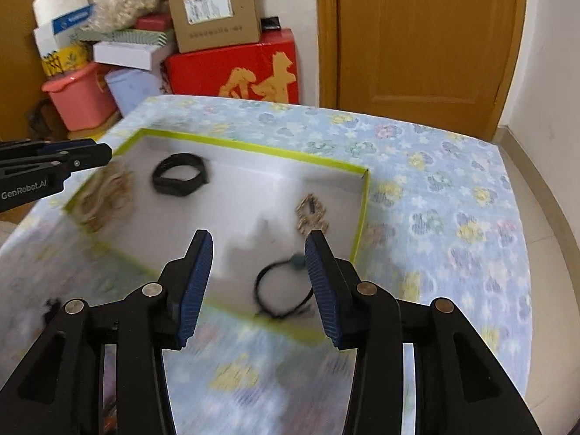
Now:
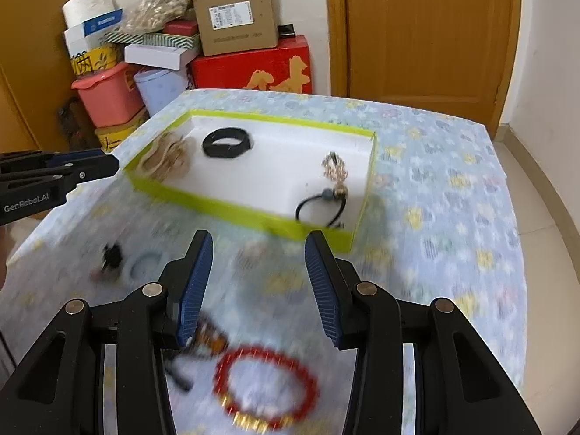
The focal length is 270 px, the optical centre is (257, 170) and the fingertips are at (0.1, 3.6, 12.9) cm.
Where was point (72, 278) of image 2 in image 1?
[19, 332]
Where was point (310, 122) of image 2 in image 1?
[283, 151]
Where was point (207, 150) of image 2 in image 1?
[156, 185]
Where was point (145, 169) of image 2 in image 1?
[84, 211]
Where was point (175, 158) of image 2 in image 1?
[117, 196]
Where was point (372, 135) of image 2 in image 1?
[363, 172]
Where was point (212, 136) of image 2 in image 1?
[163, 165]
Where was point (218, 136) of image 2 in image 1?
[171, 165]
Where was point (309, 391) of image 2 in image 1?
out of view
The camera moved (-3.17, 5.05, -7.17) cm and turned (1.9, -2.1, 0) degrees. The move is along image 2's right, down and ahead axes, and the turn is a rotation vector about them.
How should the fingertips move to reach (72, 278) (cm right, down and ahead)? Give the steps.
Same point in image 1: (19, 332)
Lens distortion: too large to triangulate
Estimated depth ≈ 22.9 cm
Right of the camera ≈ -20.4 cm
Down from the camera ≈ 12.0 cm
From the fingertips = (right, down, depth) − fingertips = (-20.4, 12.0, 22.9) − (0.1, 3.6, 12.9) = (-20.5, 8.4, 10.0) cm
Between the fingers? no
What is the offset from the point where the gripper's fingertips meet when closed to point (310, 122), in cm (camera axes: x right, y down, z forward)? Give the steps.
Same point in image 1: (283, 151)
Lens distortion: small
With the camera's turn undone = (283, 151) rotated by (-1.9, 2.1, 0) degrees = (293, 160)
Shift in y = 160 − 122 = 38 px
Pixels from centre = 160 − 170 = -10 px
Depth = (focal length × move down − pixels from centre × move ahead) / shift = (270 × 5.05 − (-10) × (-7.17)) / 38 = (1363.5 − 71.7) / 38 = 1291.8 / 38 = 34.0 cm
Right of the camera ≈ 6.8 cm
Down from the camera ≈ -6.2 cm
From the fingertips = (right, down, depth) − fingertips = (6.8, -6.2, 34.0) − (0.1, 3.6, 12.9) = (6.7, -9.8, 21.1) cm
Between the fingers? no
